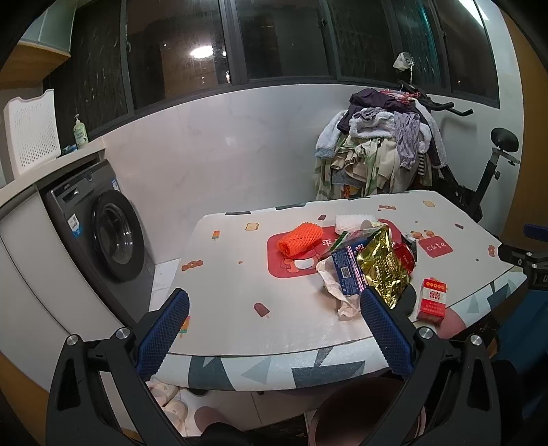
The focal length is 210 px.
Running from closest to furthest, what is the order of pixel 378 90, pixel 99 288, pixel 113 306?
pixel 99 288 → pixel 113 306 → pixel 378 90

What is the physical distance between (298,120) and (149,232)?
1217 mm

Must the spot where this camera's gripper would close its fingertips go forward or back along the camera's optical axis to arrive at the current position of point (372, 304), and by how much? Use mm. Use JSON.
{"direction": "back", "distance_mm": 34}

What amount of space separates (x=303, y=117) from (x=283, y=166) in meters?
0.352

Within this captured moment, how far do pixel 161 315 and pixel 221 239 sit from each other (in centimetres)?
54.3

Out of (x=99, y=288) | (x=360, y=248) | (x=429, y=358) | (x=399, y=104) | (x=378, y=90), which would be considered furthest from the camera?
(x=378, y=90)

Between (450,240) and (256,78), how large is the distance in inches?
54.64

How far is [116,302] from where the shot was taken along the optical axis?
0.732 metres

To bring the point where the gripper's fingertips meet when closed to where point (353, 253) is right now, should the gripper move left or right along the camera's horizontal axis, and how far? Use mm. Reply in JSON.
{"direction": "right", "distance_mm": 136}

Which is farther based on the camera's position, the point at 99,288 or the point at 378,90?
the point at 378,90

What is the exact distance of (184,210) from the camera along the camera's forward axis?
1269 mm

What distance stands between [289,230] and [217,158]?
2.622 feet

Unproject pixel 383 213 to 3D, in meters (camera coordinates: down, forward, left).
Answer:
(-0.048, 0.619, -0.361)

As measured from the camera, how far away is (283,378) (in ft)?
0.888

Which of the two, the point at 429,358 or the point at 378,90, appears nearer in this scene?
the point at 429,358

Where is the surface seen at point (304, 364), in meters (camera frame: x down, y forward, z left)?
(0.218, 0.284, -0.051)

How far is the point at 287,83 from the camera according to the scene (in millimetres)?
1082

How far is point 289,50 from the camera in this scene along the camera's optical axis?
3.583ft

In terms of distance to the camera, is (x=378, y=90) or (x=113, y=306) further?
(x=378, y=90)

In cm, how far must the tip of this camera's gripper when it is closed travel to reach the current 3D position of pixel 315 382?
25.3

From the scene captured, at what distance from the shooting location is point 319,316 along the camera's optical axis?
0.358 m

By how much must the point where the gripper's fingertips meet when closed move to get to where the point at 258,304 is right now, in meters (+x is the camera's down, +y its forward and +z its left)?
(0.118, 0.273, 0.029)

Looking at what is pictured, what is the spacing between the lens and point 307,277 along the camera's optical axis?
0.447 metres

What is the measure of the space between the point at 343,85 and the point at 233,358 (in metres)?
1.559

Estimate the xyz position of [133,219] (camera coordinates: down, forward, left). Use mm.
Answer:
(-49, 1048, 819)

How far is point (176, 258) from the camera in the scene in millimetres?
1412

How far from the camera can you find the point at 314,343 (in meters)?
0.313
